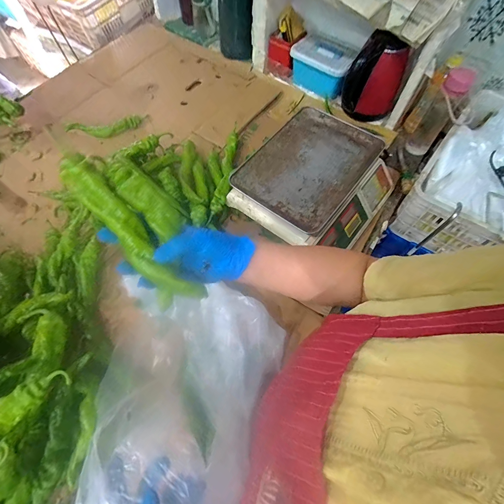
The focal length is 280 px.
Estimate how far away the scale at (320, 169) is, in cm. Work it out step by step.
Edges: (262, 145), (374, 217)
True span ≈ 32.6 cm
Span in the image = √((374 - 262)² + (217 - 145)²) = 133 px
Distance = focal length · true span / span in the image = 280 · 32.6 / 133 = 68.6 cm
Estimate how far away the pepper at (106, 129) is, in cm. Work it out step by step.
Edges: (65, 130), (144, 120)
True span ≈ 23.9 cm
Span in the image = √((144 - 65)² + (130 - 120)²) = 80 px
Distance = focal length · true span / span in the image = 280 · 23.9 / 80 = 83.7 cm
